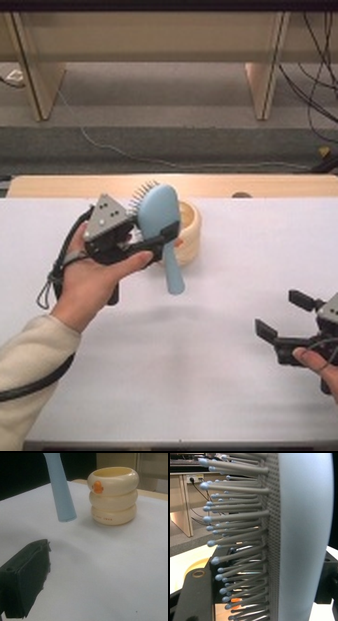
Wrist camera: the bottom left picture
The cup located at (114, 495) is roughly 9.7 centimeters across.
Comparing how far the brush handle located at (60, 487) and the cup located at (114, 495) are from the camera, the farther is the cup.
